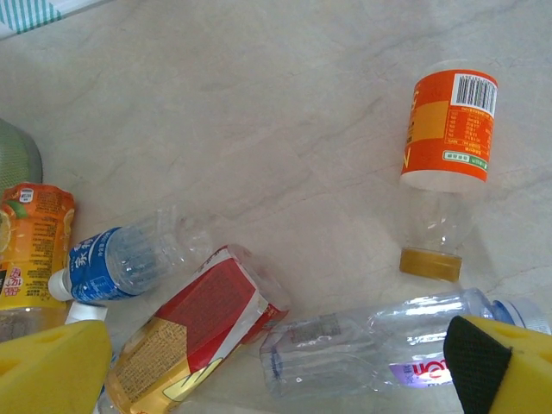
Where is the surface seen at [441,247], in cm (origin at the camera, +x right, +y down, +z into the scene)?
(12.1, 2.8, 24.1)

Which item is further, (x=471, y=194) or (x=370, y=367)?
(x=471, y=194)

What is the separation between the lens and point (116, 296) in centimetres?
28.8

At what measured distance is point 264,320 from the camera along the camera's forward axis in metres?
0.24

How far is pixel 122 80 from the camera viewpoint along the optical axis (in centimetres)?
41.8

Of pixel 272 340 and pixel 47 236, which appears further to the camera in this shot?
pixel 47 236

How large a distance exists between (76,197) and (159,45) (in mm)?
210

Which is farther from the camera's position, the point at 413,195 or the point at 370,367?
the point at 413,195

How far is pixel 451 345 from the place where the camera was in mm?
90

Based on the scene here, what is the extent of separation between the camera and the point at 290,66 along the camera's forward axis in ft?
1.16

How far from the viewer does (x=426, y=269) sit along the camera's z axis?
23.0 cm

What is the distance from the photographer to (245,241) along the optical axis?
0.32 metres

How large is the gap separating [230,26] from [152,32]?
0.11m

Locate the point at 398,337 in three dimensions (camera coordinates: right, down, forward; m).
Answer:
(0.083, 0.084, 0.220)

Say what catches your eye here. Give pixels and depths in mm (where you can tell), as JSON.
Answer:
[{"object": "crushed clear bottle", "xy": [379, 345]}, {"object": "red-and-gold labelled bottle", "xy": [194, 328], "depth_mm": 239}, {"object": "blue-labelled bottle", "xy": [116, 259], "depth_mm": 275}, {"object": "orange juice bottle", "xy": [30, 233], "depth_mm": 322}, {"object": "orange-labelled bottle", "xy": [448, 129], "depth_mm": 232}]

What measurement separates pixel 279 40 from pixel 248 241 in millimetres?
224

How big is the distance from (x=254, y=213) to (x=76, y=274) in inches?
6.49

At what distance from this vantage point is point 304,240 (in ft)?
0.99
